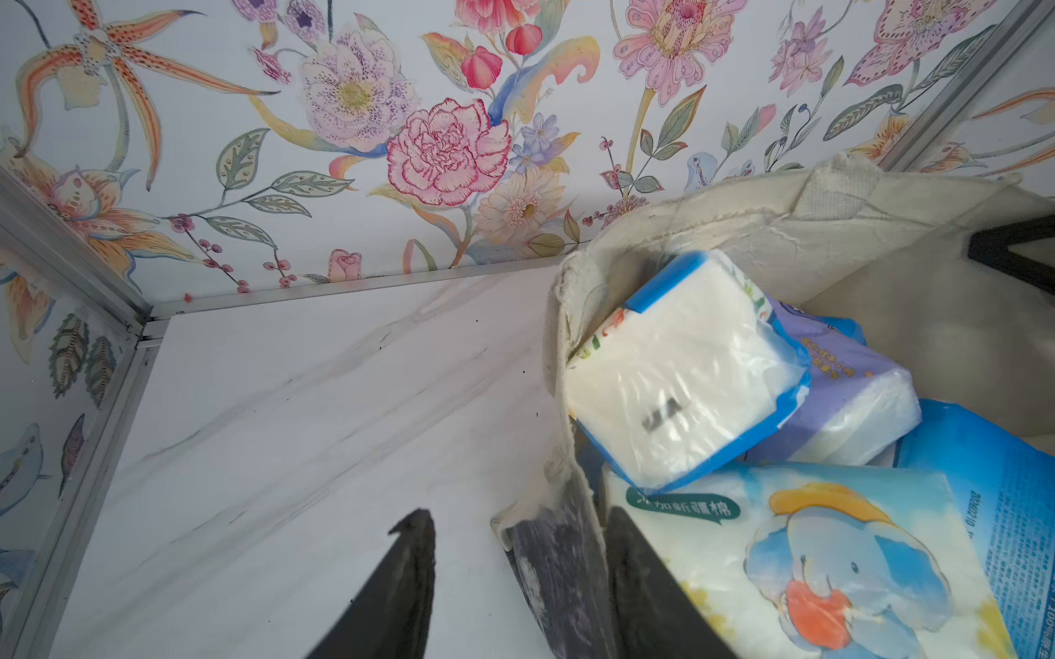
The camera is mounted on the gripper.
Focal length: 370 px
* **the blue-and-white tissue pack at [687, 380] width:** 8.6cm
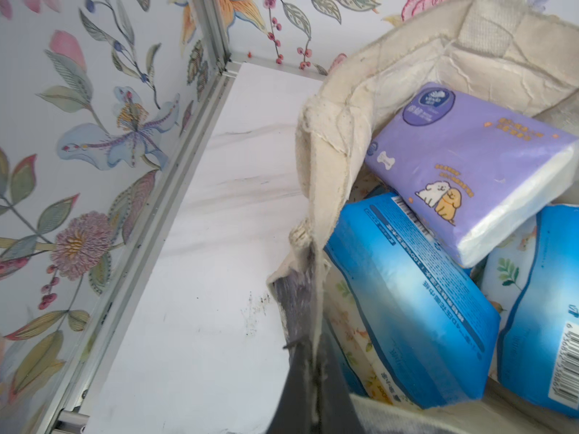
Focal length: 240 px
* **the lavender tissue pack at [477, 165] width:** 11.3cm
